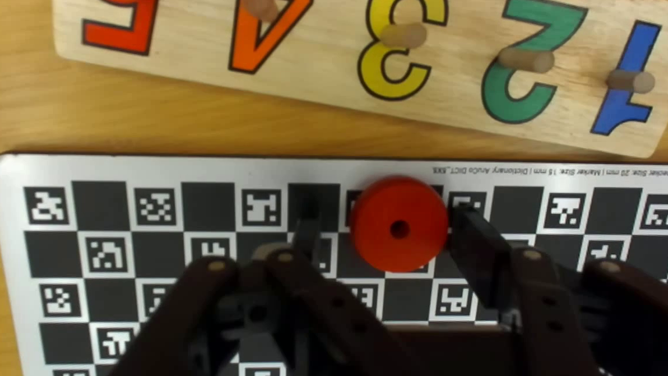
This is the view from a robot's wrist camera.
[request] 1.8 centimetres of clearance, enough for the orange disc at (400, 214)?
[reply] no
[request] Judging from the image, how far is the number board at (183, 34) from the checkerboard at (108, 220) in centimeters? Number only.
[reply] 7.7
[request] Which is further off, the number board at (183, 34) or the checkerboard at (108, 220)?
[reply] checkerboard
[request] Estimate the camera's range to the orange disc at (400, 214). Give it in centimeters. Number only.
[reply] 15.6
